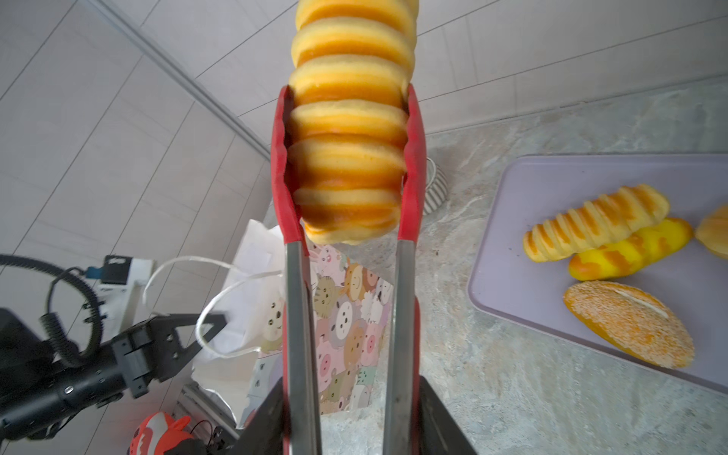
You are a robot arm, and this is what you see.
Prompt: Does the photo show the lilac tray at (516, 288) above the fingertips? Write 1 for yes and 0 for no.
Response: 1

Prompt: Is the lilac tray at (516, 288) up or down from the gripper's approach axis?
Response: down

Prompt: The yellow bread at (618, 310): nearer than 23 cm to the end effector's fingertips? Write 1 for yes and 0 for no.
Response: 0

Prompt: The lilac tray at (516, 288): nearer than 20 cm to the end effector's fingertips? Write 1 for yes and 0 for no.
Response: 0

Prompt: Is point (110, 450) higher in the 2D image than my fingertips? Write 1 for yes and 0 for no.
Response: 0

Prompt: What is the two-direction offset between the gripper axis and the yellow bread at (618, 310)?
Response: right by 30.3 cm / down by 10.1 cm

